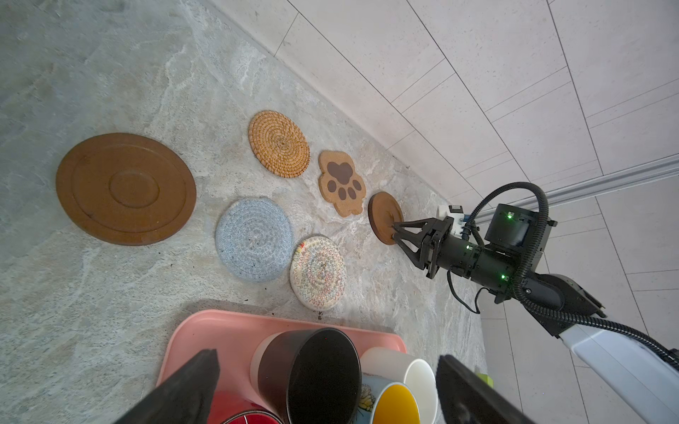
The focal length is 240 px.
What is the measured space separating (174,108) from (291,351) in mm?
301

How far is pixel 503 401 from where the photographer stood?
0.07m

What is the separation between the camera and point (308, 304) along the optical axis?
1.110 ft

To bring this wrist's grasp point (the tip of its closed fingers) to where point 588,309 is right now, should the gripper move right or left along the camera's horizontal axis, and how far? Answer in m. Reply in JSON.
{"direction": "right", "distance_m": 0.321}

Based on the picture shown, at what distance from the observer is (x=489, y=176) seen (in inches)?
26.91

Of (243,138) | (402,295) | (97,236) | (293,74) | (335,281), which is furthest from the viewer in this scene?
(402,295)

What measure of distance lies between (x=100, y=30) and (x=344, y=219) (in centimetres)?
38.4

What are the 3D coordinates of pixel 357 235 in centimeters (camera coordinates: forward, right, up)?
(44.8, 5.5, -1.7)

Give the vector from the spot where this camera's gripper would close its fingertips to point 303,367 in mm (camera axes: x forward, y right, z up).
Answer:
(190, -29, -107)

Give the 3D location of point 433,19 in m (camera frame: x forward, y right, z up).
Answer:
(0.382, 0.169, 0.310)

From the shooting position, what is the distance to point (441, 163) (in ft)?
2.16

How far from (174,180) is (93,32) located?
0.17m

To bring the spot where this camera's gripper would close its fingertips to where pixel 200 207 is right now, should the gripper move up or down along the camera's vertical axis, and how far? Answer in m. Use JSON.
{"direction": "up", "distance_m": 0.071}

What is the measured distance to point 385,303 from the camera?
451mm

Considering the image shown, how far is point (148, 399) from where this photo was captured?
65mm

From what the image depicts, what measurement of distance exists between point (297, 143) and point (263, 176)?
0.09m

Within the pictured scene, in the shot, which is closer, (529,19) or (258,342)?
(258,342)

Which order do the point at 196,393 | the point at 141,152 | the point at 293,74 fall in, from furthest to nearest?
the point at 293,74, the point at 141,152, the point at 196,393

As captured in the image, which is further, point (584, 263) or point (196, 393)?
point (584, 263)

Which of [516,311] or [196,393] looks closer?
[196,393]

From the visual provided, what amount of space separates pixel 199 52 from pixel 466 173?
68.1 cm

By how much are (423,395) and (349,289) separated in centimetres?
17.3

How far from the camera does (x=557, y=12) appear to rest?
0.36m

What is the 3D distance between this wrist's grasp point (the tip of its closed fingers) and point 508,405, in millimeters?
59

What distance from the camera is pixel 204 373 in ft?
0.27

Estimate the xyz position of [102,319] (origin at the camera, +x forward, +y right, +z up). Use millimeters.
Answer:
(211, -201, -78)

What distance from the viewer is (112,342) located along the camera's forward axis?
0.21 metres
